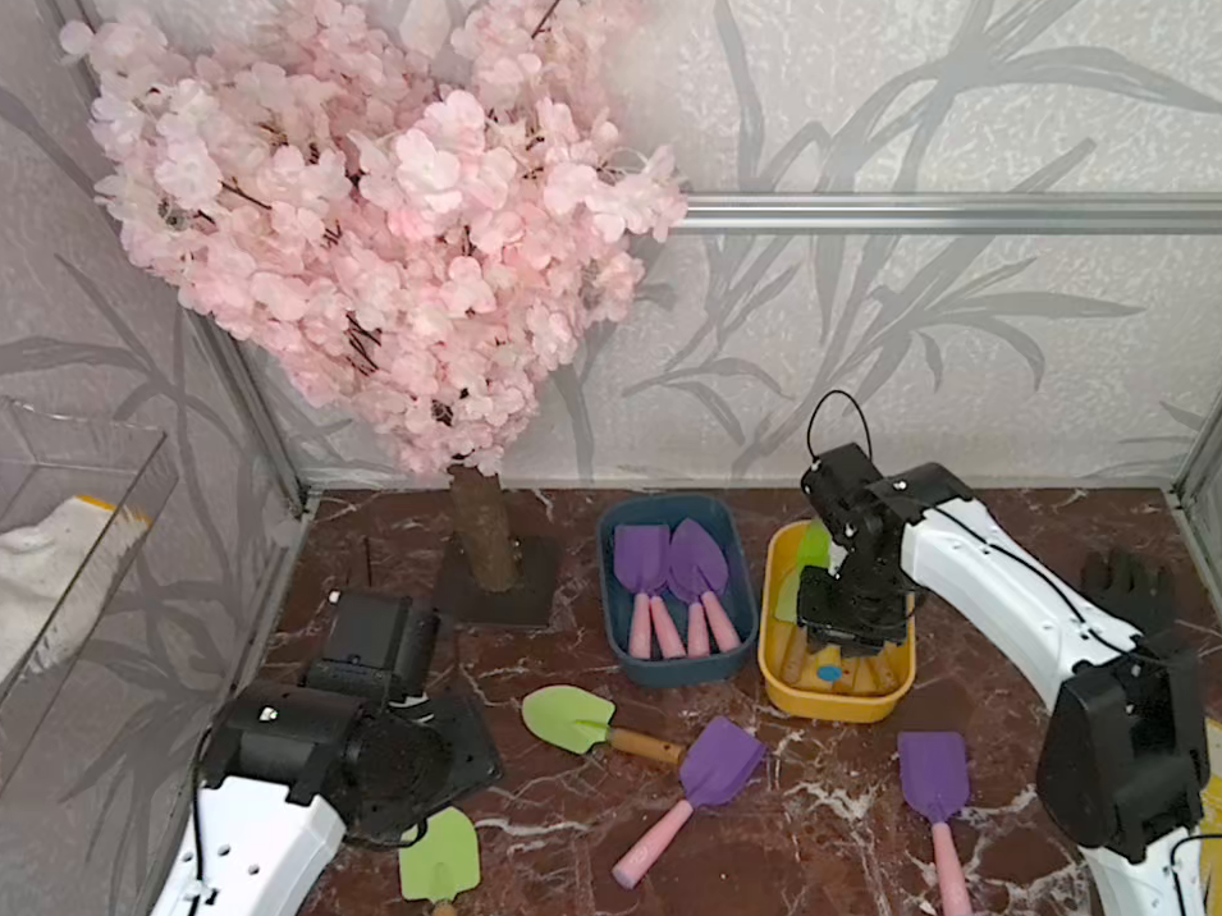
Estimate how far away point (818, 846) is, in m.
0.922
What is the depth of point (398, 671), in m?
0.582
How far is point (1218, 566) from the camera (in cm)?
120.6
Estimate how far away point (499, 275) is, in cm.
73.0
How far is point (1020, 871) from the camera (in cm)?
90.8
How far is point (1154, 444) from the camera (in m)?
1.228
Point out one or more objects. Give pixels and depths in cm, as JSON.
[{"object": "purple pointed shovel", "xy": [690, 554], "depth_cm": 113.5}, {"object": "purple square shovel", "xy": [672, 644], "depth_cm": 104.1}, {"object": "purple shovel pink handle", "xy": [639, 554], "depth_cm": 113.2}, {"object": "purple pointed shovel pink handle", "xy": [698, 562], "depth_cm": 113.5}, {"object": "dark teal storage box", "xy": [723, 517], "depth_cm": 111.6}, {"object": "pink artificial blossom tree", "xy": [417, 218], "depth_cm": 64.9}]
